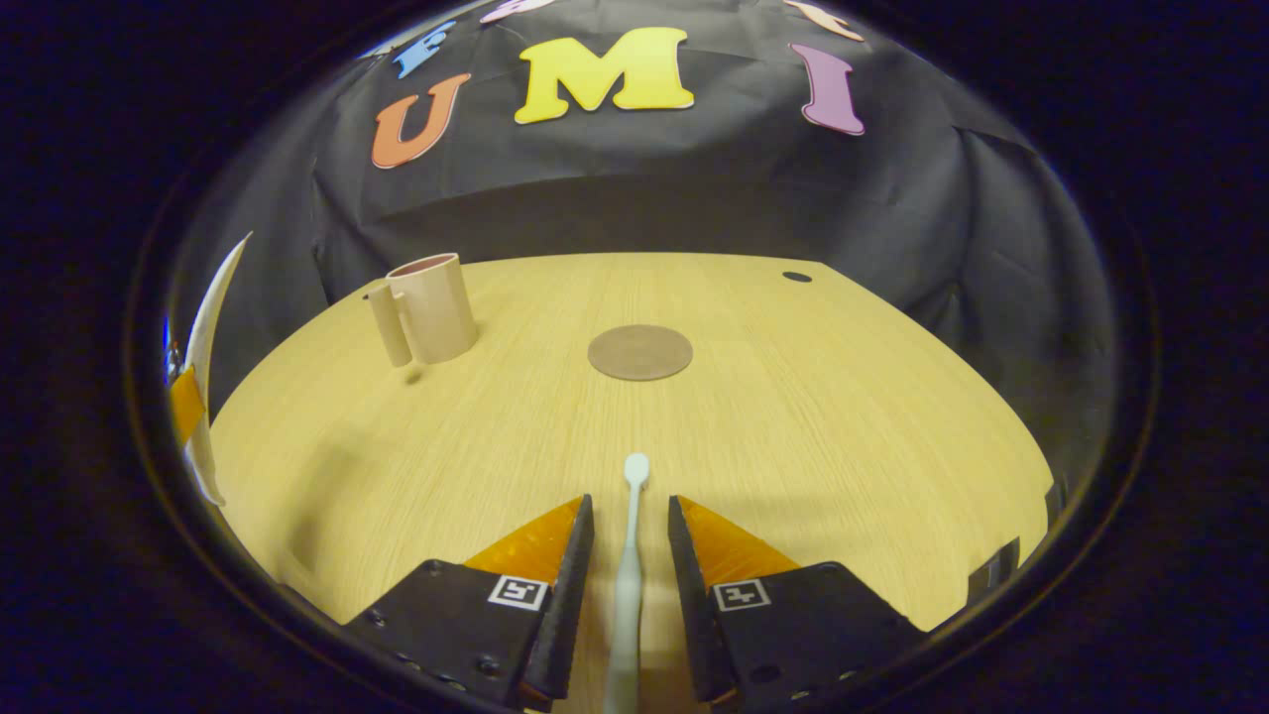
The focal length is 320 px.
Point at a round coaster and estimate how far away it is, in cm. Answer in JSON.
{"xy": [639, 352], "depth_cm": 30.1}
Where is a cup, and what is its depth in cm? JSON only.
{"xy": [433, 305], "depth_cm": 26.5}
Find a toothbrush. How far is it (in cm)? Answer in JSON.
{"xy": [629, 555], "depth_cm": 12.8}
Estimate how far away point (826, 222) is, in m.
0.535
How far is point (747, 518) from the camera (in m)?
0.153
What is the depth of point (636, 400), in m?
0.244
